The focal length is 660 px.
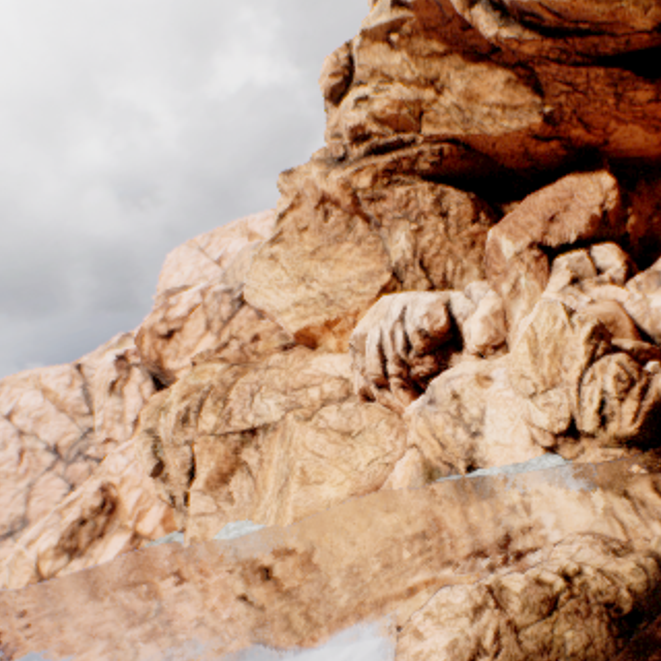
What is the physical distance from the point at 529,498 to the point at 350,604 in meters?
10.5

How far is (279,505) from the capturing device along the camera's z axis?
50.8 metres

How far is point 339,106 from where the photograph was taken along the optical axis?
5584 centimetres

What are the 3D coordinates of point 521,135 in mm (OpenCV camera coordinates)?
(12889, -12604, 45967)

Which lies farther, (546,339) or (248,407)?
(248,407)

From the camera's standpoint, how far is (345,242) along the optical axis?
60.4 m

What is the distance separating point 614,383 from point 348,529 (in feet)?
56.5

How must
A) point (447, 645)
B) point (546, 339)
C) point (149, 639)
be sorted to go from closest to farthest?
point (447, 645), point (149, 639), point (546, 339)

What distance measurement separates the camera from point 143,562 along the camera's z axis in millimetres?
55434

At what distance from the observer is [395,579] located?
79.4 feet

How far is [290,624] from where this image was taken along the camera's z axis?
76.6 ft

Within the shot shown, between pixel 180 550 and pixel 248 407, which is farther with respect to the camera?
pixel 248 407

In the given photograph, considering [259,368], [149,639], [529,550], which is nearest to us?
[529,550]

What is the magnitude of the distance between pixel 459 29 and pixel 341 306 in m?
23.7

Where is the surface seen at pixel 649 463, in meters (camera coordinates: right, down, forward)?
(14.09, 5.83, 27.34)

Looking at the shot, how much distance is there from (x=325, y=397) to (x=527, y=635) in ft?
150

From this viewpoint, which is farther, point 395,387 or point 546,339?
point 395,387

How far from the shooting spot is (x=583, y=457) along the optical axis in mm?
32181

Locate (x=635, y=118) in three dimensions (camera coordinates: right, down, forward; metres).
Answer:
(18.28, -12.33, 40.67)

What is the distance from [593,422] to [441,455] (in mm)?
14258

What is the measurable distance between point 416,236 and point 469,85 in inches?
463

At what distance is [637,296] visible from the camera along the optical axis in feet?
126

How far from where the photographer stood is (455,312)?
163ft
